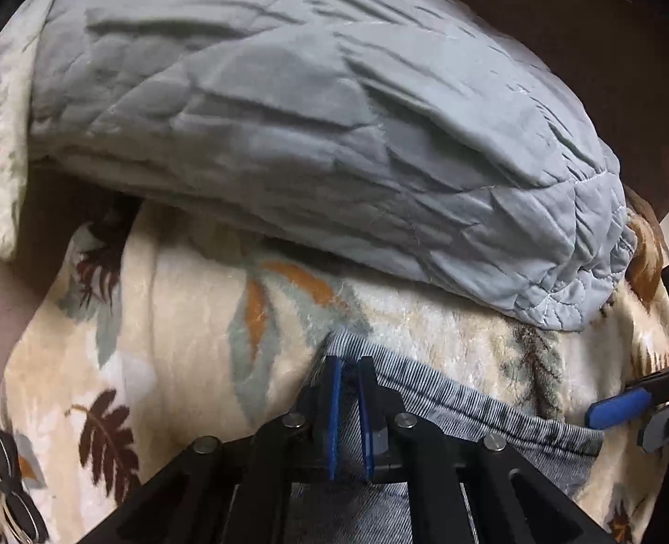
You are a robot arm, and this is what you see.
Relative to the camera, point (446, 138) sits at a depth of 3.6 inches.
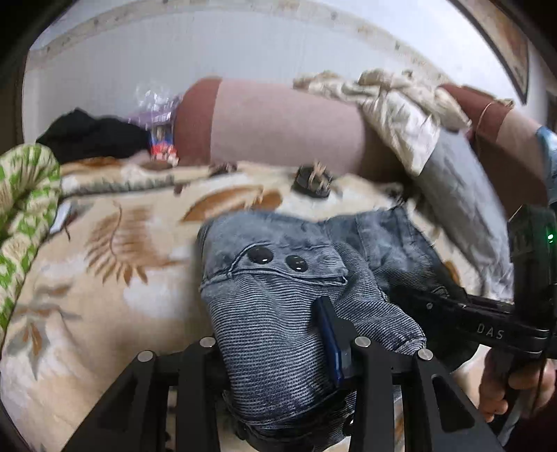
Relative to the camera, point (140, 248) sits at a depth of 8.6 inches.
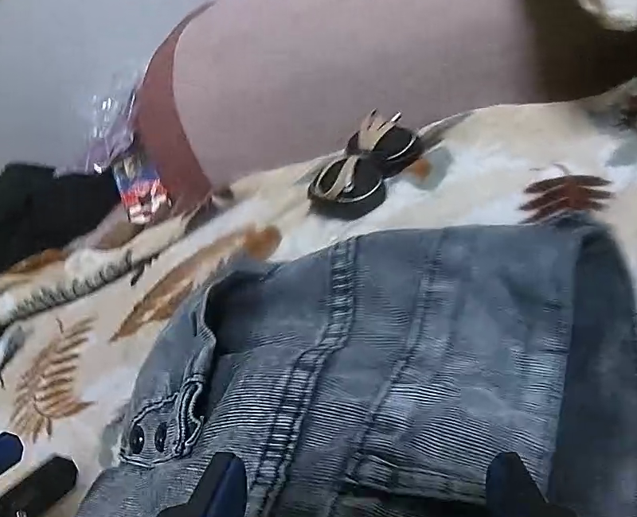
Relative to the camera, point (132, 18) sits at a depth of 29.6 inches.
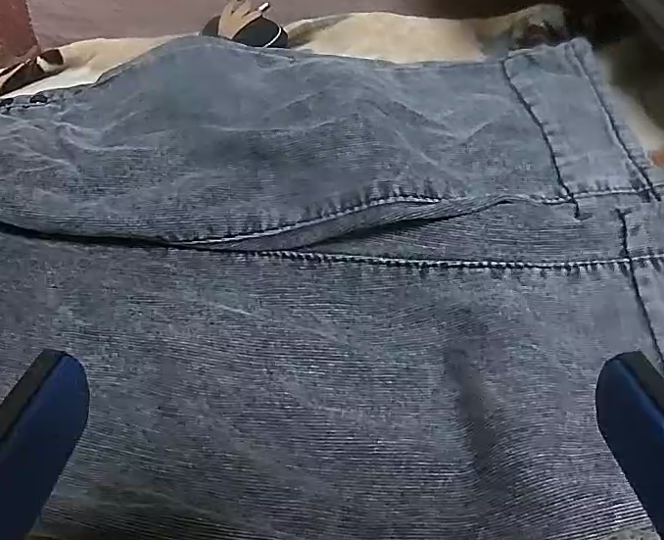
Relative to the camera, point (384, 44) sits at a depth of 16.5 inches.
